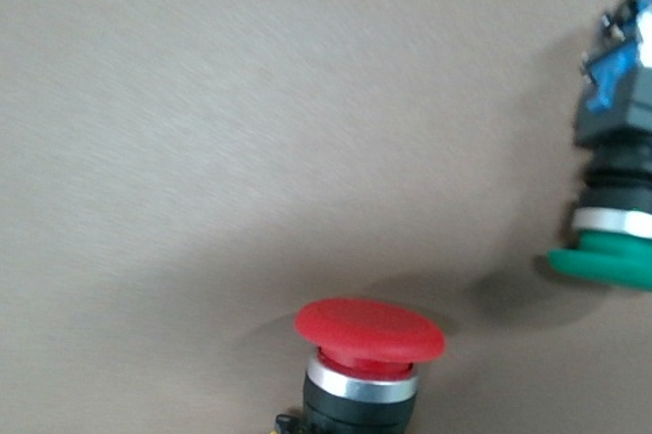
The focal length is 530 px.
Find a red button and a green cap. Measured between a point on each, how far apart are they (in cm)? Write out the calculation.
Red button: at (364, 338), depth ~ 12.9 cm
Green cap: at (611, 257), depth ~ 13.6 cm
Offset in the image plane ~ 6.7 cm
Depth offset = 13.6 - 12.9 = 0.7 cm
Total distance = sqrt(offset in the image plane**2 + depth offset**2) = sqrt(6.7**2 + 0.7**2) = 6.7 cm
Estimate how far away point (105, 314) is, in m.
0.148
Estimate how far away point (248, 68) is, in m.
0.142
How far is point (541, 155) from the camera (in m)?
0.155
